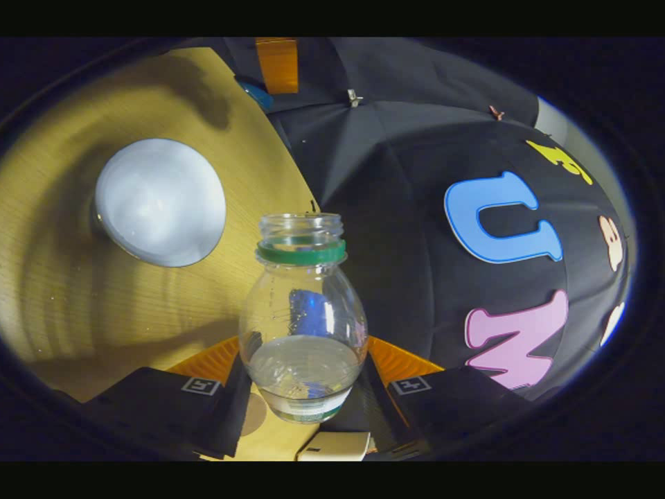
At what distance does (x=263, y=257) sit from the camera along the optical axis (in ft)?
0.287

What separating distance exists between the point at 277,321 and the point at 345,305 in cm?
2.9

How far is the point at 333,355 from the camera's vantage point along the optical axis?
0.286 feet

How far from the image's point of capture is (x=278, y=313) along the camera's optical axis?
0.282 feet

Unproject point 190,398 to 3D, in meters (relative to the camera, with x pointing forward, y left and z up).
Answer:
(0.050, 0.047, -0.058)

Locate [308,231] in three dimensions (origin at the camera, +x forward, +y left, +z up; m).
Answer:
(0.086, 0.009, 0.008)

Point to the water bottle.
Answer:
(303, 312)

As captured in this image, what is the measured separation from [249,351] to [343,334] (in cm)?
4.3

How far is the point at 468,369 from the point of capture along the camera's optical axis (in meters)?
0.076

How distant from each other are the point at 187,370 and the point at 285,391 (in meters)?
0.048

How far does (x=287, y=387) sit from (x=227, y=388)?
2.8cm

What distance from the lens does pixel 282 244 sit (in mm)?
85

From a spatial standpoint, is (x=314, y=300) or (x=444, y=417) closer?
(x=444, y=417)

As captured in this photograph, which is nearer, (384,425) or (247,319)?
(384,425)

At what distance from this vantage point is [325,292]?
0.297 feet

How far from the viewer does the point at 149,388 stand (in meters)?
0.047

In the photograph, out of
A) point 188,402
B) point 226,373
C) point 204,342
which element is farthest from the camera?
point 204,342

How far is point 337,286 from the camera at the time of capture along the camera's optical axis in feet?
0.308
